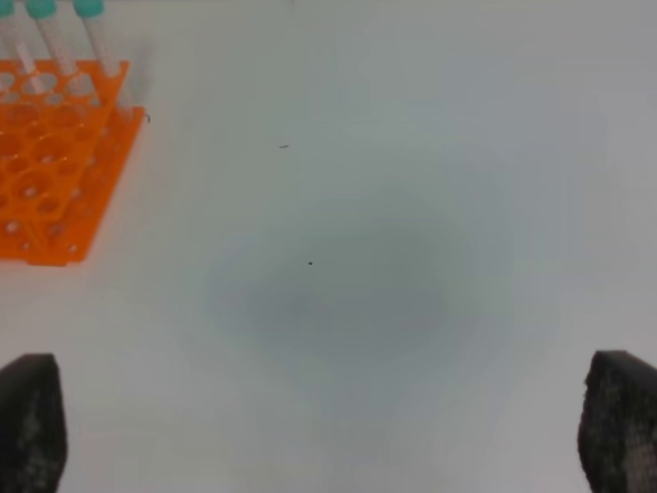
**Question:** how far in front of the tool tip is the teal-green cap at 89,1, along the approach
[m] Round it.
**Answer:** 0.40 metres

**Question:** Relative to the TCP, is the teal-green cap at 89,1 off to the right?
**Answer:** no

**Question:** Does the hand have to go higher or lower in its camera image to point at the teal-green cap at 89,1?
**Answer:** up

**Question:** How much do the fingers need to go left or right to get in line with the orange test tube rack at 32,162? [m] Round it.
**Answer:** left 0.19 metres

**Question:** What's the forward offset of the orange test tube rack at 32,162 from the fingertips along the tool axis? [m] Round it.
**Answer:** 0.37 metres

